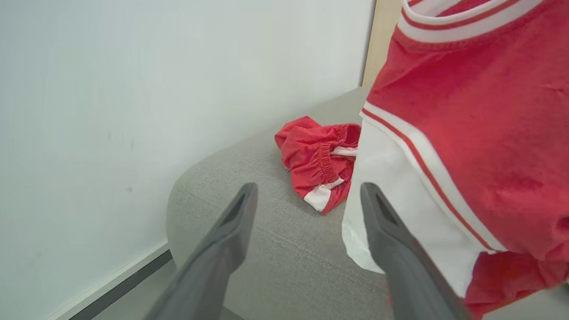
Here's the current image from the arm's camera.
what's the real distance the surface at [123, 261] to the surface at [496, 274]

I get 70.7 centimetres.

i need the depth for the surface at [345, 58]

125.1 centimetres from the camera.

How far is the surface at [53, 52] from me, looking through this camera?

Approximately 41.1 centimetres.

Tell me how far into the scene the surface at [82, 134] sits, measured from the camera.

I'd estimate 47.3 centimetres.

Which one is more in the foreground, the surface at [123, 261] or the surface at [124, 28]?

The surface at [124, 28], it seems.

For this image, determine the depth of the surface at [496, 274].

Depth: 16.7 centimetres.

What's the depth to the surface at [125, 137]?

Roughly 53.8 centimetres.

